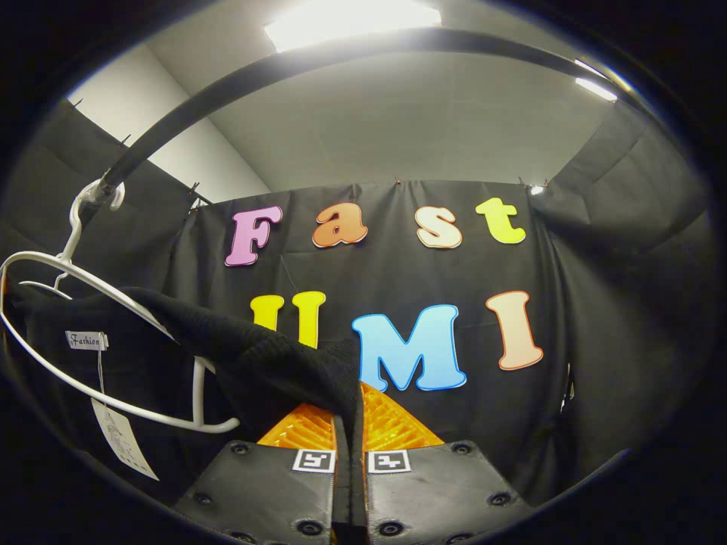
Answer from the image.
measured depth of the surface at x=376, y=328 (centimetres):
76.9
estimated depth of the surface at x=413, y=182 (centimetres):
109.8
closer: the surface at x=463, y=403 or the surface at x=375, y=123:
surface at x=463, y=403
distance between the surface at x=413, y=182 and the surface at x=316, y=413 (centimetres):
118.8
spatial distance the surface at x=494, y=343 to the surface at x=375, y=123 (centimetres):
227.7
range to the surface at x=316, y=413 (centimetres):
9.5
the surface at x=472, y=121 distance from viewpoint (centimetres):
174.9
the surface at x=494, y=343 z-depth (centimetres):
66.4
